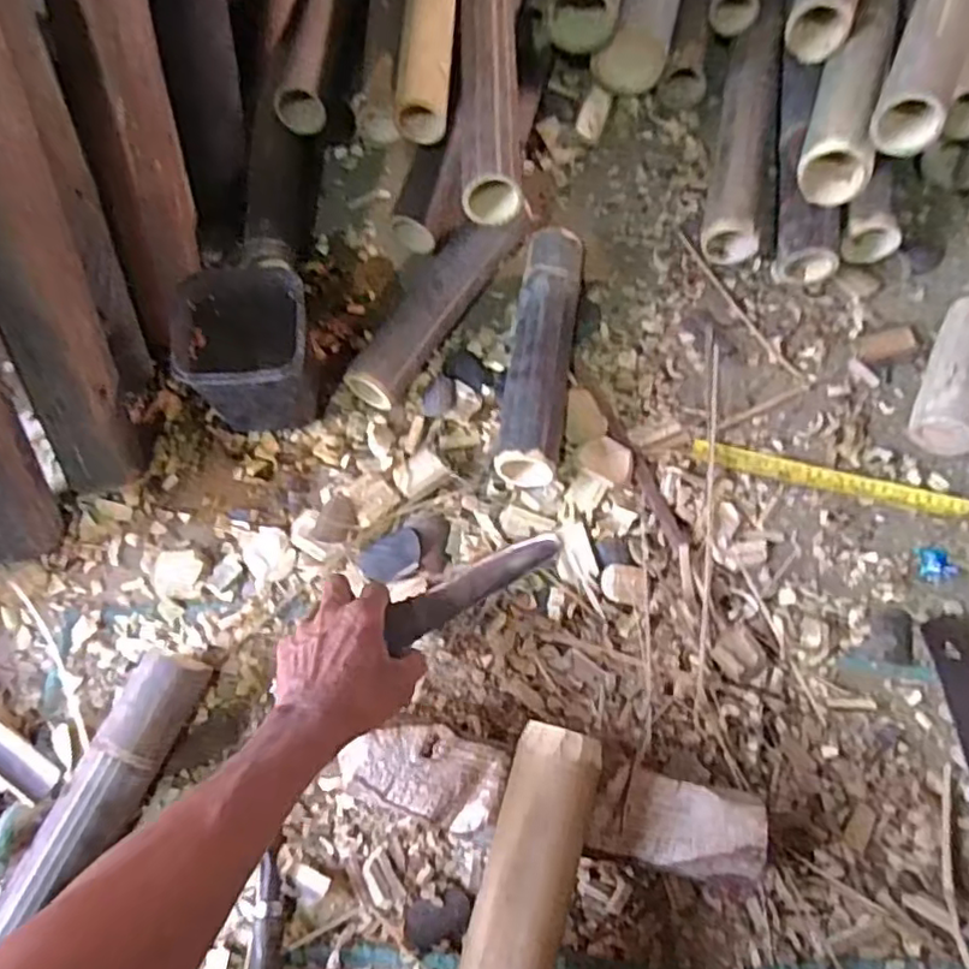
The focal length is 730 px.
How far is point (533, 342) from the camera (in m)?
0.68
